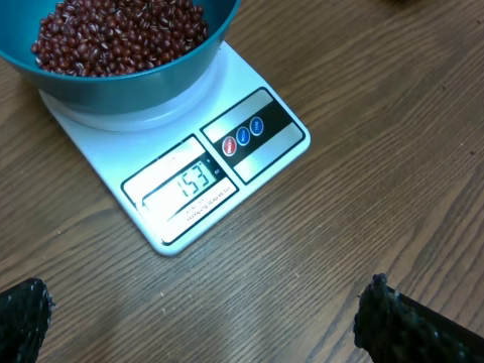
Query: In 3D, how far are the fingertips from the bowl at (138, 86)? Measure in mm. A rough figure will do.
Result: approx. 125 mm
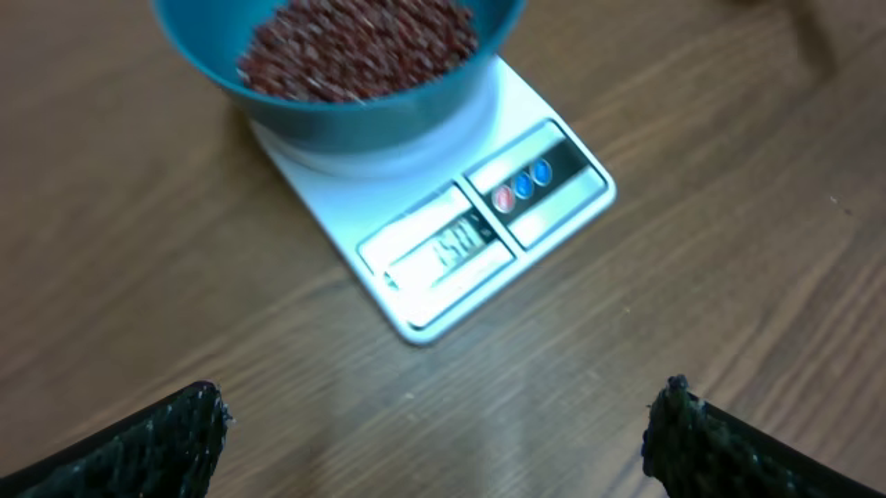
Query: In 3D, how far are the fingertips from the display at (446, 248)? Measure in mm. A rough figure will do.
Result: approx. 151 mm
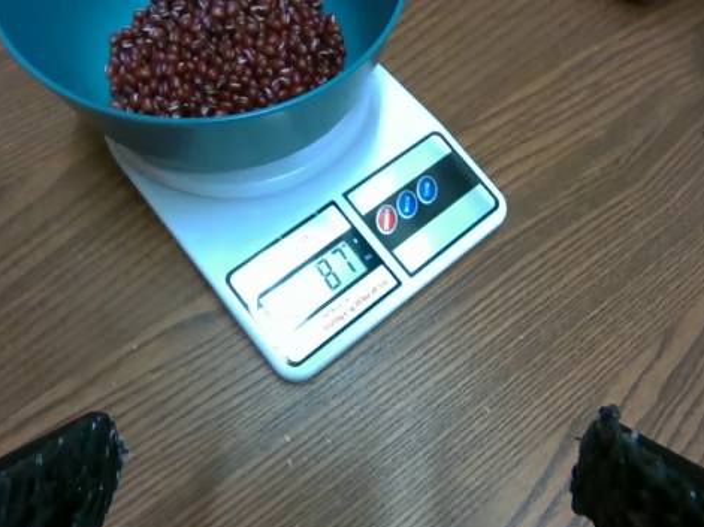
Query: In 3D, how far are the fingertips from the flat white scale at (371, 247)? Measure in mm. A rough figure will do.
Result: approx. 156 mm
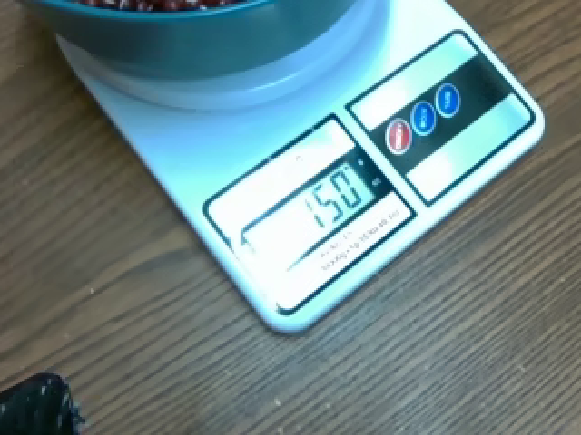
Query: In 3D, how far are the fingertips from the scale at (480, 118)? Measure in mm. A rough figure will do.
Result: approx. 184 mm
